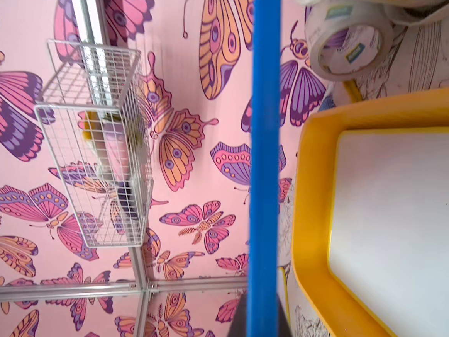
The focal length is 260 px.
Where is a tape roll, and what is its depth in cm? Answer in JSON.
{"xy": [355, 47], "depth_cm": 37.7}
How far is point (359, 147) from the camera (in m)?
0.36
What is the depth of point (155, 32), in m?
0.41
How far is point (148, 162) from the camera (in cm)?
49.5
